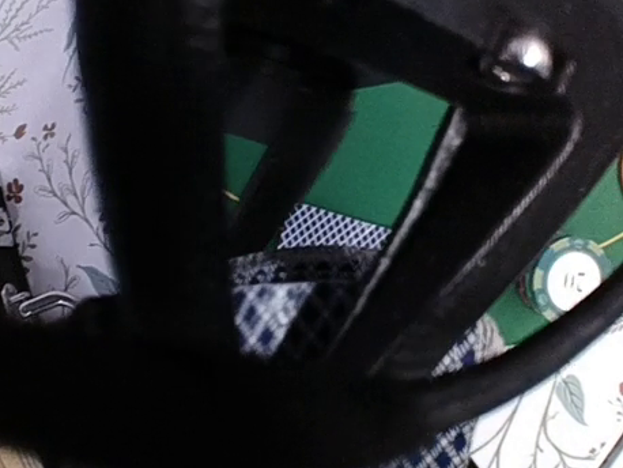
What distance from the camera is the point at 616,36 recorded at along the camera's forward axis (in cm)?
3.9

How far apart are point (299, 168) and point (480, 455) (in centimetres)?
18.9

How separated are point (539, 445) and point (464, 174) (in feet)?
0.730

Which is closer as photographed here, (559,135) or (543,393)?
(559,135)

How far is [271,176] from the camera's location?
0.112m

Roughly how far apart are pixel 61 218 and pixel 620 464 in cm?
37.3

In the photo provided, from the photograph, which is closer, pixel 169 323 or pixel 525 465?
pixel 169 323

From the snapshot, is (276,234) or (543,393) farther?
(543,393)

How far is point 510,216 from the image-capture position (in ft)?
0.160

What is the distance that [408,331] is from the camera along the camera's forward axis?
5.3 centimetres

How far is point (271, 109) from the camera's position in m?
0.110

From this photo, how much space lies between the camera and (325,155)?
117 mm

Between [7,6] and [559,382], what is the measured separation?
1.433ft

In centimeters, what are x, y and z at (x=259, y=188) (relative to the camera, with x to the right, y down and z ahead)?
(-1.3, -1.1, 11.2)

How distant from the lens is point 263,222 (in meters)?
0.114

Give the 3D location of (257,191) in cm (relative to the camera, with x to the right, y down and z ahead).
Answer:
(-1.3, -1.0, 11.3)

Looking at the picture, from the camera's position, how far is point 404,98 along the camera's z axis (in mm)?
223

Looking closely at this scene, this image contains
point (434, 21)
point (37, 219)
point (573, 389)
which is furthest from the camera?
point (37, 219)

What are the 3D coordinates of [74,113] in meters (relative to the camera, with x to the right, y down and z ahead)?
(-0.145, -0.072, 0.251)

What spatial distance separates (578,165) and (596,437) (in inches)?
9.26

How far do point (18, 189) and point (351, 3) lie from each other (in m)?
0.291

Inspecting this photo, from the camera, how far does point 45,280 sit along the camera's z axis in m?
0.250

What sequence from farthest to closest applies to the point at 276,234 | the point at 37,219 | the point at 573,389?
the point at 37,219 → the point at 573,389 → the point at 276,234
